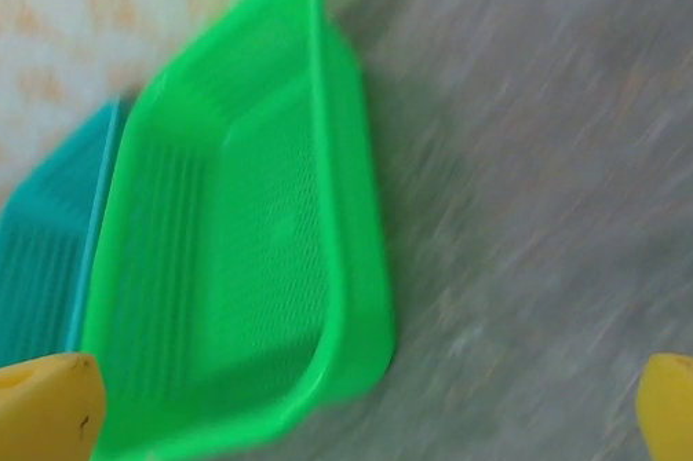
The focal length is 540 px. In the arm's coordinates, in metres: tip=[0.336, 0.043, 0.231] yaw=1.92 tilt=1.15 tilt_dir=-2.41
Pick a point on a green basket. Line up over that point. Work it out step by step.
Green basket: at (241, 303)
Going straight down, the gripper lands at: (681, 456)
Gap right in the image ≈ -0.305 m
Gap up in the image ≈ 0.131 m
Image right, in the arm's axes = (cos(yaw), sin(yaw)) = (cos(1.92), sin(1.92)) = (-0.342, 0.940)
Image up, in the arm's axes = (-sin(yaw), cos(yaw)) = (-0.940, -0.342)
Move = gap right × image right + gap up × image up = -0.305 × (-0.342, 0.940) + 0.131 × (-0.940, -0.342) = (-0.019, -0.332) m
New position = tip + move = (0.336, 0.043) + (-0.019, -0.332) = (0.317, -0.289) m
Length of the move = √((-0.019)² + (-0.332)²) = 0.333 m
Lined up before the move (within 0.02 m)? 0.333 ≥ 0.02, so no
